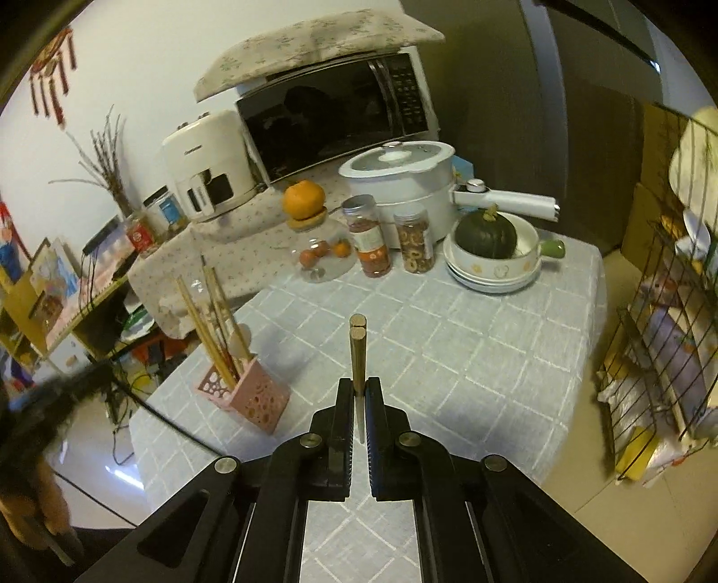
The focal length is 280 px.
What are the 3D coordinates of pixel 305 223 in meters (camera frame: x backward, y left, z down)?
(-0.486, 0.103, -0.171)

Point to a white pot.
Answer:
(404, 180)

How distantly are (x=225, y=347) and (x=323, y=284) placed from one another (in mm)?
257

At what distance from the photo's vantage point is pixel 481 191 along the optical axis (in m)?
0.435

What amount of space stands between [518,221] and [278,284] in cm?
49.9

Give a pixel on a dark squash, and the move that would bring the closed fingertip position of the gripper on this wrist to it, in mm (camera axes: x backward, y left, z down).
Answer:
[489,251], offset (-232, -185, -128)

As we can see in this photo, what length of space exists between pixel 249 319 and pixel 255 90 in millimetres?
527

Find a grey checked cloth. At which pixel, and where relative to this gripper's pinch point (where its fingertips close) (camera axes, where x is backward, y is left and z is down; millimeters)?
(449, 350), offset (-234, -120, 12)

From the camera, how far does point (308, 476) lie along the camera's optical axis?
68 mm

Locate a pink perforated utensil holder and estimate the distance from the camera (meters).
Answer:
[245, 395], 0.298 meters

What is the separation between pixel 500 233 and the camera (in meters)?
0.353

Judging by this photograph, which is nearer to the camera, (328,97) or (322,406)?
(322,406)

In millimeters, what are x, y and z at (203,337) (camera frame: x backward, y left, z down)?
(-317, 205, 30)

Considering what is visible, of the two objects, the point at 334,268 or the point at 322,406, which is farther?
the point at 334,268

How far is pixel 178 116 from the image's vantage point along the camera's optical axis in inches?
23.71

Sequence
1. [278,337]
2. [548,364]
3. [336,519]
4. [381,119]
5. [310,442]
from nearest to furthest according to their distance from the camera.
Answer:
[310,442] < [336,519] < [548,364] < [278,337] < [381,119]

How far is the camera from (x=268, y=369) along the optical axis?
0.428 m

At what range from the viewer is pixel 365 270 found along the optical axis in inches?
20.13

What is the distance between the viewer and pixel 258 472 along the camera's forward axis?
2.60 inches

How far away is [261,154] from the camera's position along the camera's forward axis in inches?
21.56

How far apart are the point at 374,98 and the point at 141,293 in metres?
0.883

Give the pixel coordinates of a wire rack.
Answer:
[664, 314]
